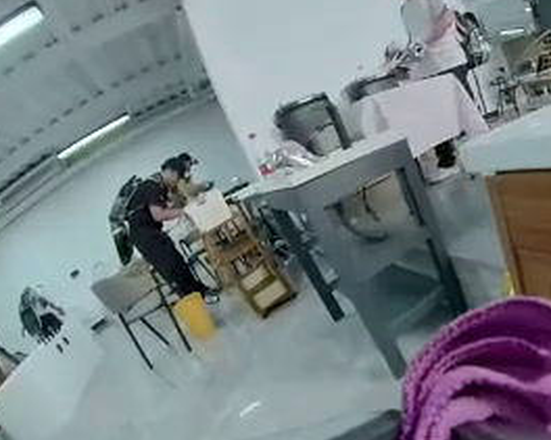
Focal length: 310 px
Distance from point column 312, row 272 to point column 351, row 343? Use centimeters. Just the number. 41.4
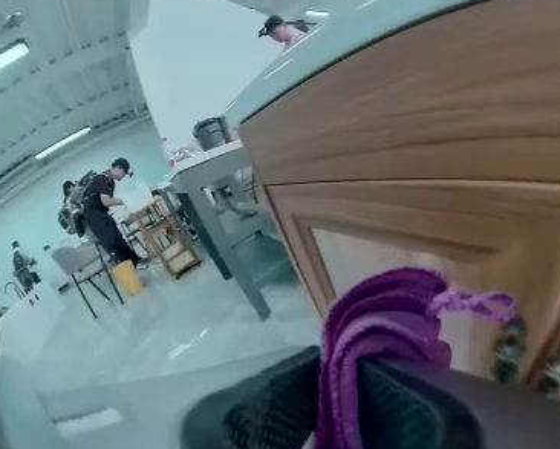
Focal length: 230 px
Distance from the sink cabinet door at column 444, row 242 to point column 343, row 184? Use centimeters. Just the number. 8.8
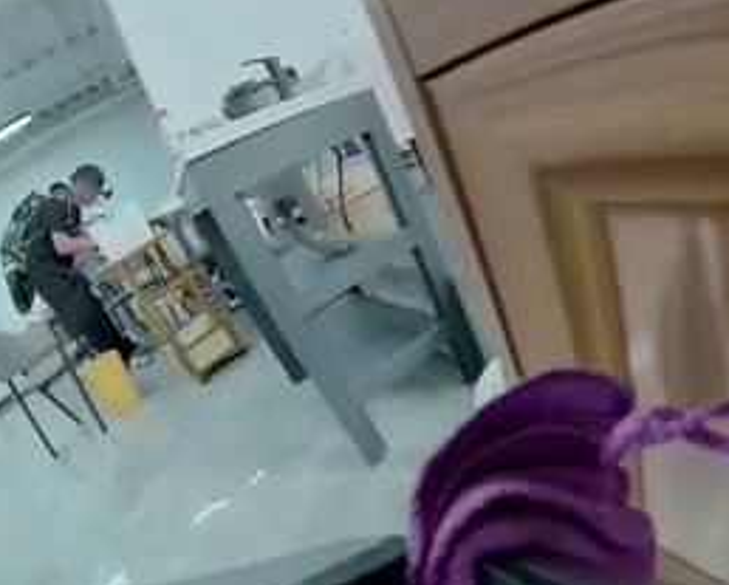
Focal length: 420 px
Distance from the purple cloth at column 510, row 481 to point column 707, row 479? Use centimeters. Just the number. 11.0
